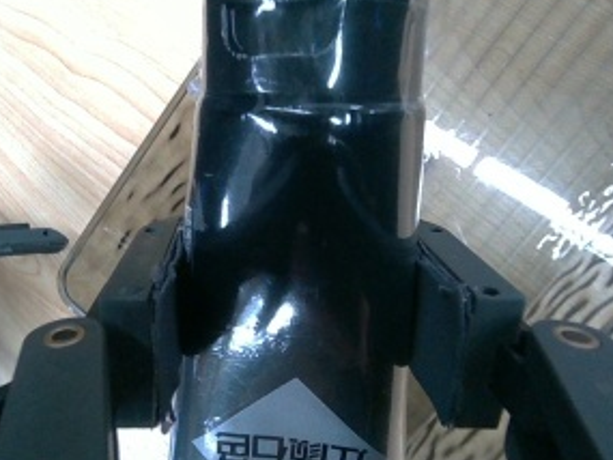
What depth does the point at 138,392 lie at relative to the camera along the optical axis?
72 mm

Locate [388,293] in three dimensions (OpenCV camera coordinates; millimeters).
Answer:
(14, 11, 83)

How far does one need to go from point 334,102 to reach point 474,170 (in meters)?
0.160

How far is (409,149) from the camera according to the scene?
0.263 ft

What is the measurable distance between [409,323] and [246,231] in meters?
0.035

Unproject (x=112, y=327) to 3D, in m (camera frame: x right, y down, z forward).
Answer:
(-0.030, 0.015, 0.069)

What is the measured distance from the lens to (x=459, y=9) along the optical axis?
0.221 m

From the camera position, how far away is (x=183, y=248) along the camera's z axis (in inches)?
3.40

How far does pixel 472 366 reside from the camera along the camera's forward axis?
0.077 metres

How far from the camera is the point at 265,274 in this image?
0.257ft

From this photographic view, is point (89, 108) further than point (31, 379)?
Yes

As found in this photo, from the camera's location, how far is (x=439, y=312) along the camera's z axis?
81mm

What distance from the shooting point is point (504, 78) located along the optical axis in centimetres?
21.7

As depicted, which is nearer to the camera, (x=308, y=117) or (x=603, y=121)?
(x=308, y=117)

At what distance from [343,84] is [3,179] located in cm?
28.1

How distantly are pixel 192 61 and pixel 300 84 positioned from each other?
0.197m

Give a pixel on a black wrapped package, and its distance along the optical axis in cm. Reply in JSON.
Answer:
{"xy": [300, 235], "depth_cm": 7.7}
